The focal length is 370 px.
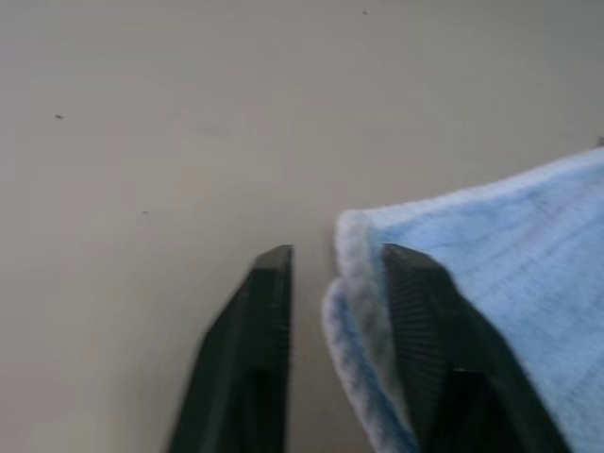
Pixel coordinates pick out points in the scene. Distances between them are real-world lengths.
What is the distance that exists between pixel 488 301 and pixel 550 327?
17mm

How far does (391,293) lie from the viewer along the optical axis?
0.284 ft

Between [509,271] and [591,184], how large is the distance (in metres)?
0.052

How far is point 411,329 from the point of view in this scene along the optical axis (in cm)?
7.5

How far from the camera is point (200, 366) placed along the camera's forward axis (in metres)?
0.063

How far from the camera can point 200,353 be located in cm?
6.6

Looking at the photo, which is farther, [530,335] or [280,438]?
[530,335]

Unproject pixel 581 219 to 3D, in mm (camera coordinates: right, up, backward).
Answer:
(91, 3, -119)

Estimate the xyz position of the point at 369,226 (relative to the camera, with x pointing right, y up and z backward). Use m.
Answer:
(0.020, 0.001, -0.109)

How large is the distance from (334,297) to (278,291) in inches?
1.03

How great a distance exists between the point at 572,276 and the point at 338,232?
7.0cm

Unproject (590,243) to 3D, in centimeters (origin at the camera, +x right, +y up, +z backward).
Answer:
(9.0, -0.5, -11.5)

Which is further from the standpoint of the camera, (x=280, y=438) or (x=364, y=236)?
(x=364, y=236)

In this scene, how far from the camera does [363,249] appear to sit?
104 mm

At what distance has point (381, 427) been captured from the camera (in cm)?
8.1

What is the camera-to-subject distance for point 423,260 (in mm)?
81

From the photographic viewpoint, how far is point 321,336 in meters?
0.098

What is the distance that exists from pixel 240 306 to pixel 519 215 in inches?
3.80

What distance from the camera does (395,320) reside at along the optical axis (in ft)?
0.273

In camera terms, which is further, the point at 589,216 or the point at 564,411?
the point at 589,216
